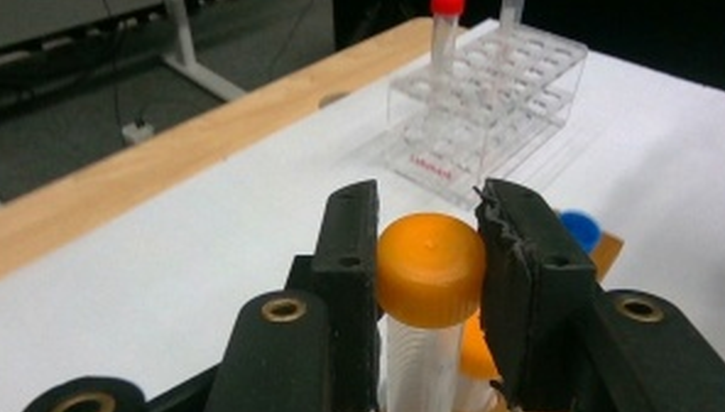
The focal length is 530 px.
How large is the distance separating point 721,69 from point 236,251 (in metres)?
0.807

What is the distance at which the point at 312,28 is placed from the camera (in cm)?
220.2

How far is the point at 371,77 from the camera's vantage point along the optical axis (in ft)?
1.877

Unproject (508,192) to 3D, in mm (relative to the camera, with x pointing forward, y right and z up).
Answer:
(93, 26, 2)

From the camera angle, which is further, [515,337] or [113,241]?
[113,241]

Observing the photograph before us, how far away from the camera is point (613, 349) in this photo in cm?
6.1

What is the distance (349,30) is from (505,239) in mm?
1626

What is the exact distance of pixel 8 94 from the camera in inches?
68.37

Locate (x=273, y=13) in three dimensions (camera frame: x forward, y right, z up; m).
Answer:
(2.321, -0.386, 0.834)

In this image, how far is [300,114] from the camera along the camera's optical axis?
51.2 centimetres

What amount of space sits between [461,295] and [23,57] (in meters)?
2.273

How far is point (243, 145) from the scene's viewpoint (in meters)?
0.469

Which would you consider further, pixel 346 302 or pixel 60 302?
pixel 60 302

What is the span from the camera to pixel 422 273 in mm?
85

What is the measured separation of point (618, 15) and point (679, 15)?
0.372 ft

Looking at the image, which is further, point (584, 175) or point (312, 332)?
point (584, 175)

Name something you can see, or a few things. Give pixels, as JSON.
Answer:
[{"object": "transparent acrylic rack", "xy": [491, 99]}, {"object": "clear ribbed plastic tube", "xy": [417, 403]}]

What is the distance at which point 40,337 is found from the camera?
29.0 cm
